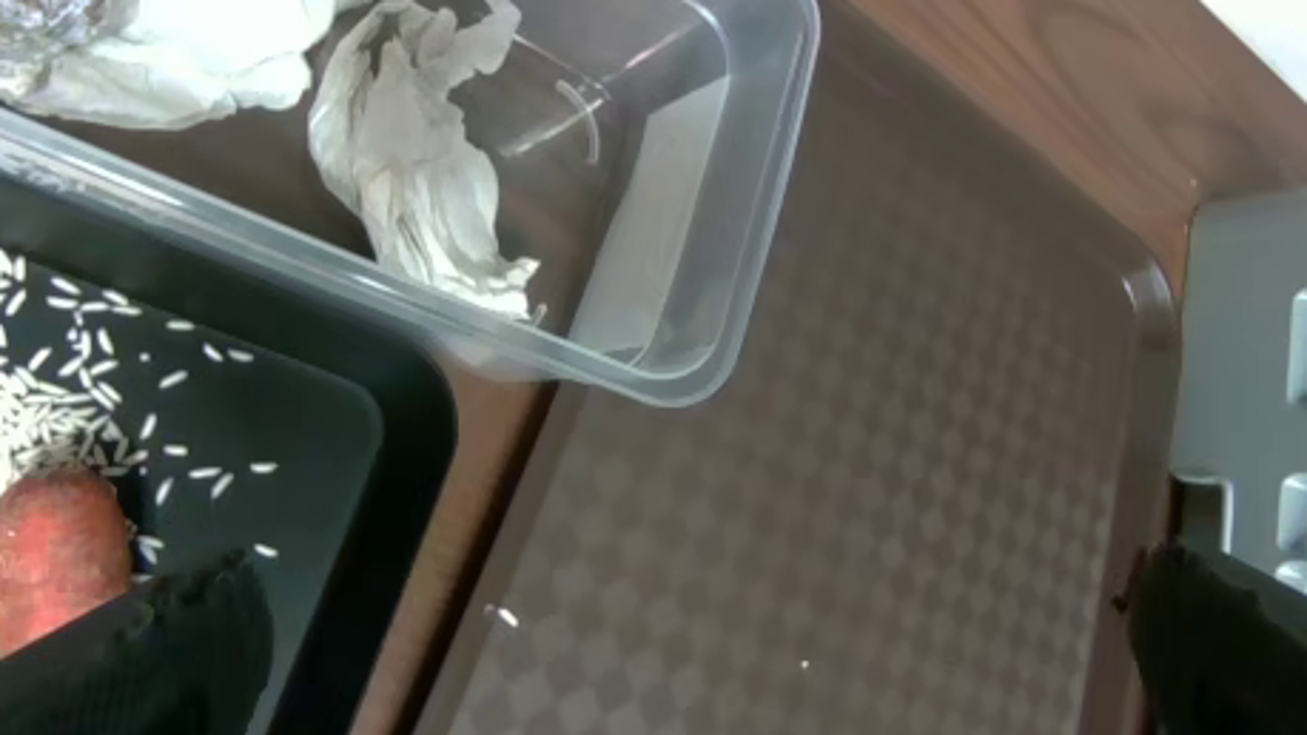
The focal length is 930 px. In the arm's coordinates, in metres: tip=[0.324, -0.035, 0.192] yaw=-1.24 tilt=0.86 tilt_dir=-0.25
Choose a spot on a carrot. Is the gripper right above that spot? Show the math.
Carrot: pixel (55, 522)
Where the gripper would land: (307, 514)
Offset right in the image ≈ -0.059 m
Offset up in the image ≈ -0.001 m
Image right, in the arm's axes = (cos(yaw), sin(yaw)) = (cos(-1.24), sin(-1.24)) = (0.325, -0.946)
Image up, in the arm's axes = (-sin(yaw), cos(yaw)) = (0.946, 0.325)
Move = offset right · image right + offset up · image up = -0.059 · (0.325, -0.946) + (-0.001) · (0.946, 0.325) = (-0.020, 0.055) m
Goal = tip + move = (0.324, -0.035) + (-0.020, 0.055) = (0.304, 0.020) m
Length of the move = √((-0.020)² + 0.055²) = 0.059 m
Lined up (within 0.02 m)? 0.059 ≥ 0.02, so no
